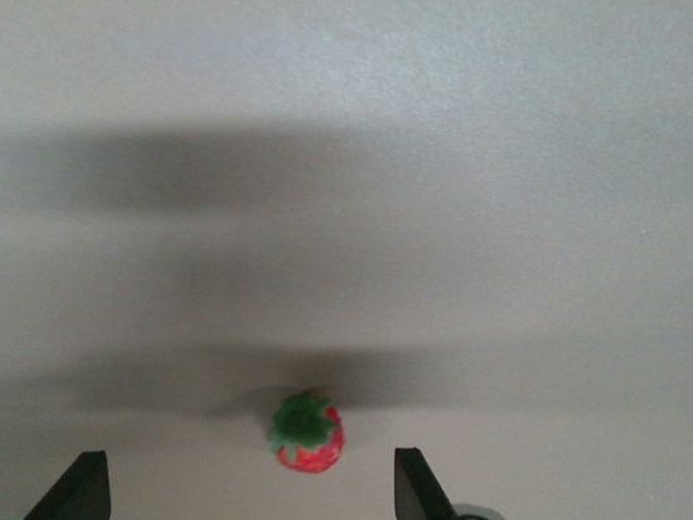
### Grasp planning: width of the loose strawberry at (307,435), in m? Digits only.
0.031

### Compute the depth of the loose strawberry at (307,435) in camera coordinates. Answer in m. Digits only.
0.207

